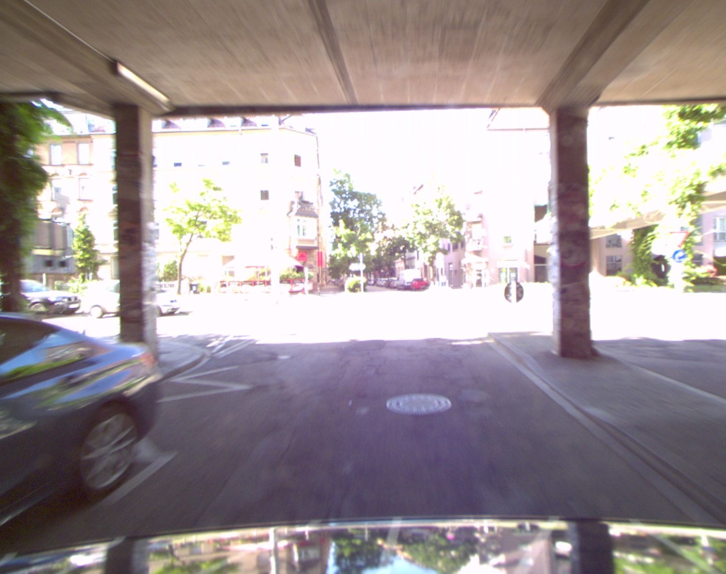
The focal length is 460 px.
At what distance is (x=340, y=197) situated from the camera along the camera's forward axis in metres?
61.7

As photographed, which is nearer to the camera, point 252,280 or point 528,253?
point 252,280

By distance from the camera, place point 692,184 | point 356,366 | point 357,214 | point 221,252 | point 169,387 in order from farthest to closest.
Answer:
point 357,214, point 221,252, point 692,184, point 356,366, point 169,387

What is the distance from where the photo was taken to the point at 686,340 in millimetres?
10514

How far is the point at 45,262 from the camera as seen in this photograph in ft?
37.7

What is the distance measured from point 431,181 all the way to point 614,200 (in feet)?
69.9

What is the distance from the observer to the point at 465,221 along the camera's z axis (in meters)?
40.3

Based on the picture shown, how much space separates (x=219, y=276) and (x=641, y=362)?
36431 mm

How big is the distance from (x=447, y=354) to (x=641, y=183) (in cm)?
1595

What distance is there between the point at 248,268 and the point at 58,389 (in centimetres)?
4322

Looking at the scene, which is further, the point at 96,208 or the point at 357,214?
the point at 357,214

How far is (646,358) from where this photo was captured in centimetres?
878

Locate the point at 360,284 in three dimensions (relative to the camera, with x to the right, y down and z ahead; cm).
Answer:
(2, -18, 3998)

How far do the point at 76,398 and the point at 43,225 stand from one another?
992 cm

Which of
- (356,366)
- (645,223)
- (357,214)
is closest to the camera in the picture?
(356,366)

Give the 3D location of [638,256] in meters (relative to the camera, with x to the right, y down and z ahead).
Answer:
(20.30, -2.23, 32.29)

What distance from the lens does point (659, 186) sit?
20.2 m

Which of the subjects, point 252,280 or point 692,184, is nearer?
point 692,184

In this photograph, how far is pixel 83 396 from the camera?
3550 mm

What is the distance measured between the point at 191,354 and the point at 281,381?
13.3 feet

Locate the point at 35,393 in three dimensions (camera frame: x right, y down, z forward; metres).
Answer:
(-2.20, 0.72, 3.33)

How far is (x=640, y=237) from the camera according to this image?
32.0 m

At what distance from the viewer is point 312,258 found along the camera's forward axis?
155 feet
